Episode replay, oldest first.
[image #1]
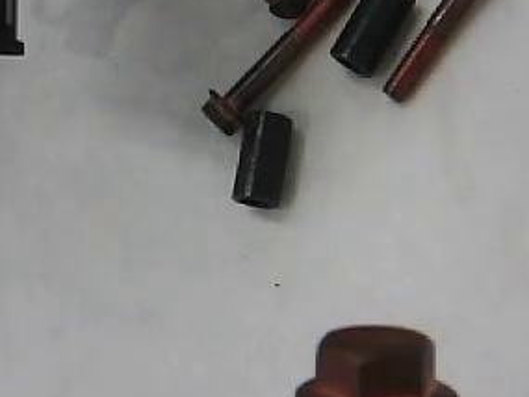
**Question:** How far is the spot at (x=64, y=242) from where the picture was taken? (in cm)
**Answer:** roughly 39.0 cm

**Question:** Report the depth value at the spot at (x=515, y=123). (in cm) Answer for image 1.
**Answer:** roughly 31.8 cm

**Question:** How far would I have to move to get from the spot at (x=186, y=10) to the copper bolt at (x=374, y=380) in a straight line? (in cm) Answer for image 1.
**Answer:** roughly 31.5 cm

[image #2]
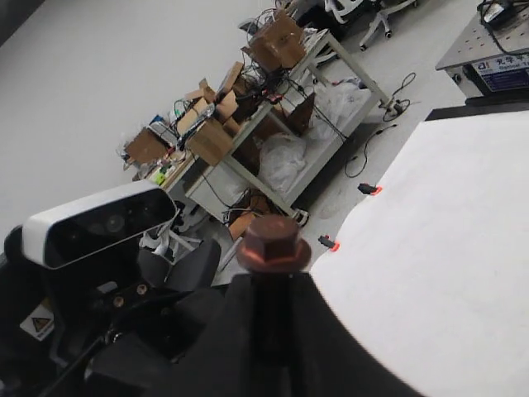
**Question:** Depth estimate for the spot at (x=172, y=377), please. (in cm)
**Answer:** roughly 7.1 cm

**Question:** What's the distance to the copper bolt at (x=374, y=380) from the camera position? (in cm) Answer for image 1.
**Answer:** roughly 9.7 cm

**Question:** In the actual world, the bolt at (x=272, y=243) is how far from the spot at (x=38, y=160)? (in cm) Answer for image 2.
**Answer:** roughly 443.8 cm

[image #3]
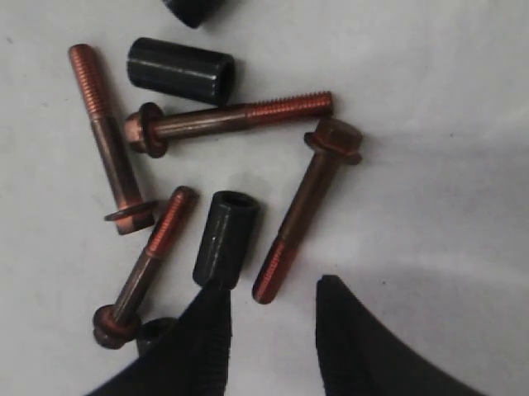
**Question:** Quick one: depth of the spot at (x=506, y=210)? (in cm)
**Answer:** roughly 13.3 cm

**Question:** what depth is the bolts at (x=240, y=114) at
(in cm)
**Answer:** roughly 13.3 cm

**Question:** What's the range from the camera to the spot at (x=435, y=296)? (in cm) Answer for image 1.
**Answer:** roughly 31.3 cm

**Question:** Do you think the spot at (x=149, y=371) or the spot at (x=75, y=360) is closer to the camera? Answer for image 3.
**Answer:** the spot at (x=149, y=371)

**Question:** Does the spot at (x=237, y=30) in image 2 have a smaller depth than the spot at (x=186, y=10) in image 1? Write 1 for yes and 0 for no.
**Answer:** 0

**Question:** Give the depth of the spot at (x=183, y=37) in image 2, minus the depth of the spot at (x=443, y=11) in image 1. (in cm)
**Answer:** 403.2 cm

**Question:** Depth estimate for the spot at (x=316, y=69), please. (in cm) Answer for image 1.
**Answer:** roughly 35.9 cm

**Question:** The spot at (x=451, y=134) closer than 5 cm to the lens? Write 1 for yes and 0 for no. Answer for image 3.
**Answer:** 0

